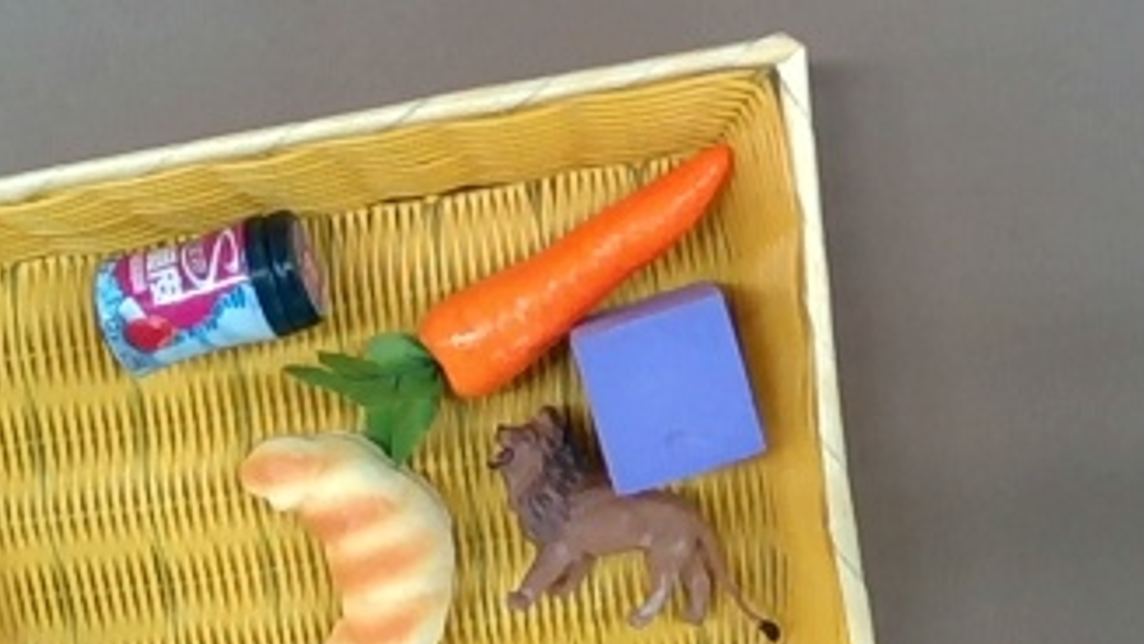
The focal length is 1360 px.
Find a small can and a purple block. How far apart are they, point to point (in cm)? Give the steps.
Small can: at (232, 285), depth ≈ 51.0 cm
Purple block: at (659, 362), depth ≈ 50.2 cm
Difference in the image plane ≈ 16.3 cm
Depth difference = 51.0 - 50.2 = 0.8 cm
Distance = sqrt(difference in the image plane^2 + depth difference^2) = sqrt(16.3^2 + 0.8^2) = 16.3 cm
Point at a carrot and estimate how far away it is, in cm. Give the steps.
Location: (488, 334)
Opposite edges: (439, 363), (712, 199)
Apparent size = sqrt((712 - 439)^2 + (363 - 199)^2) = 318 px
Actual size ≈ 12.3 cm
Distance = focal length * actual size / apparent size = 1360 * 12.3 / 318 = 52.6 cm
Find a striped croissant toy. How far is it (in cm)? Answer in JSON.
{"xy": [379, 519], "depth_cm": 53.4}
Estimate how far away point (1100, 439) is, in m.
0.567
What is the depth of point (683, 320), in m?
0.501
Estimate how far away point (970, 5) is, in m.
0.544
